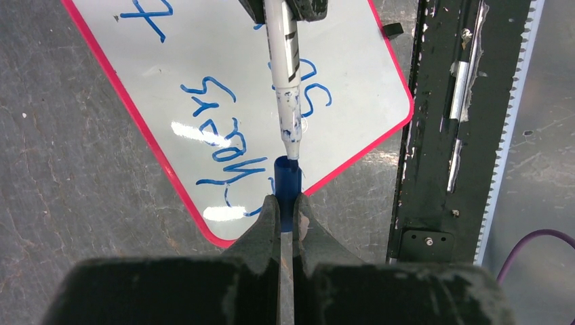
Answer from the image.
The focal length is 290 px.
| deeper of the spot at pixel 308,84 and the spot at pixel 60,27 | spot at pixel 60,27 |
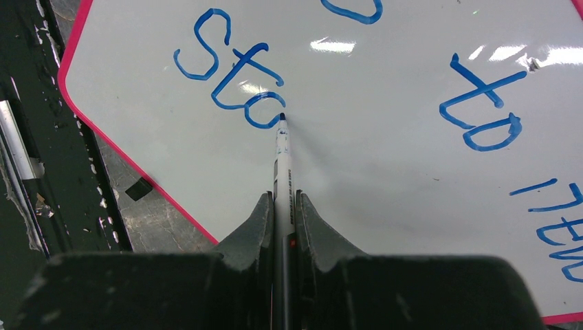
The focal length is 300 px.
| deeper of the spot at pixel 201,152 and the spot at pixel 36,207 | spot at pixel 36,207 |
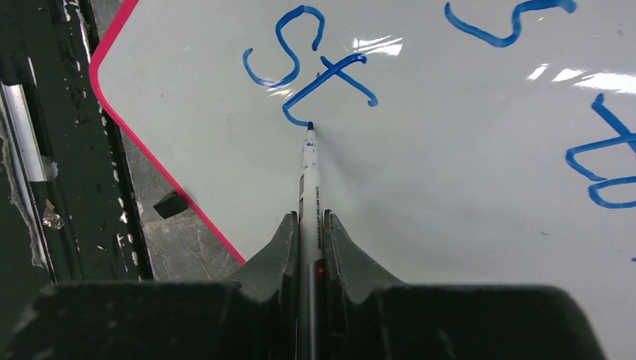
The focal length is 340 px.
| deeper of the spot at pixel 65,261 and the spot at pixel 532,102 | spot at pixel 65,261 |
